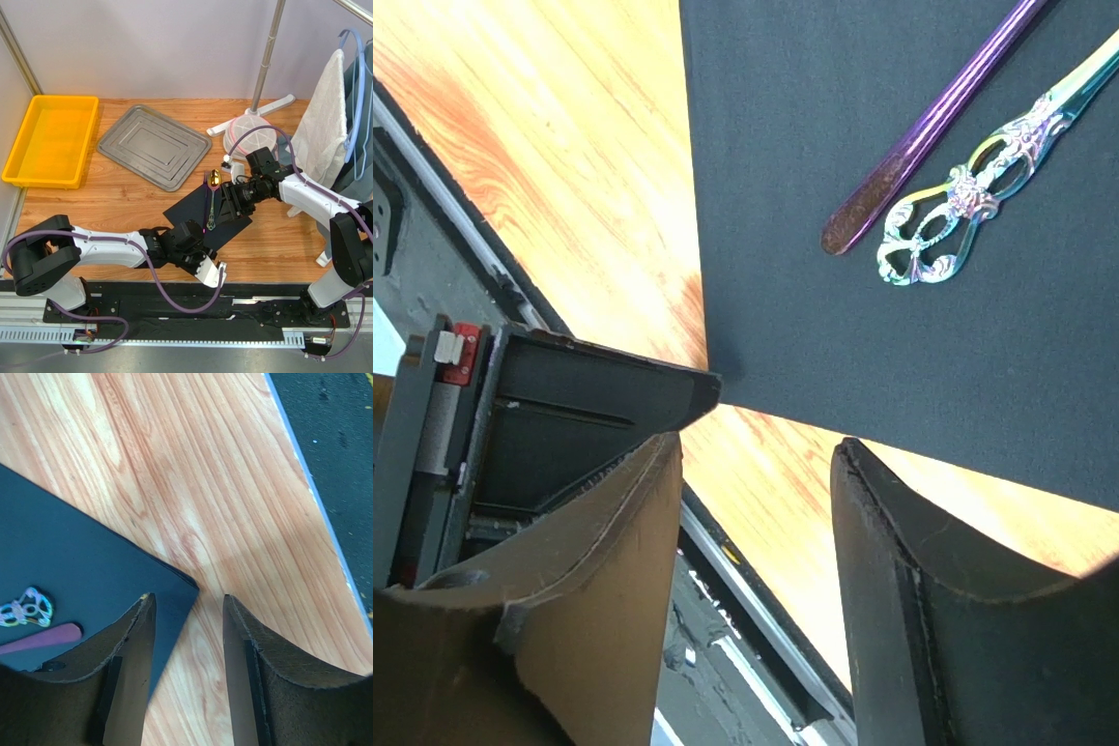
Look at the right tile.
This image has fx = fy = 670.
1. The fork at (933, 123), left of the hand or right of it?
Right.
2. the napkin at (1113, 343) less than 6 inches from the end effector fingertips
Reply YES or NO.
YES.
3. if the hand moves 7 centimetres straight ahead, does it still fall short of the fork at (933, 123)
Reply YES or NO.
YES.
